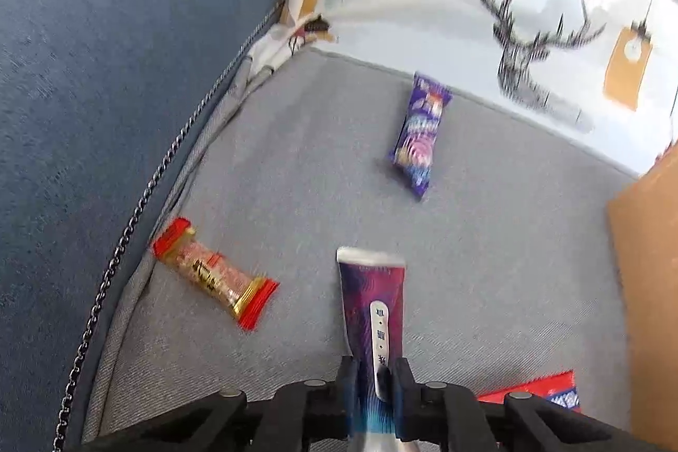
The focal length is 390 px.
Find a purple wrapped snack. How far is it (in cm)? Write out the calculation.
Pixel: (420, 135)
Endpoints: (399, 131), (435, 140)
Apparent size = sqrt((435 - 399)^2 + (140 - 131)^2) = 37 px
Real size: about 2.6 cm
Distance = focal length * real size / apparent size = 390 * 2.6 / 37 = 27.4 cm
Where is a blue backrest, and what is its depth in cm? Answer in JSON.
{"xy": [74, 106], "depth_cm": 9.8}
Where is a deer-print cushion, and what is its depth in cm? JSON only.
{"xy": [544, 38], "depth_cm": 37.5}
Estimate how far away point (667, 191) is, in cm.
23.5
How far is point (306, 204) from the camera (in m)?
0.237
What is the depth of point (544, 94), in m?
0.382
